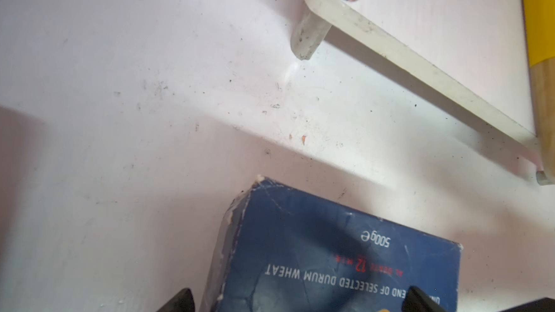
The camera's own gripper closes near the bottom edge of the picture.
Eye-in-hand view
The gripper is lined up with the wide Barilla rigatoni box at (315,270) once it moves nine millimetres right and ten millimetres up.
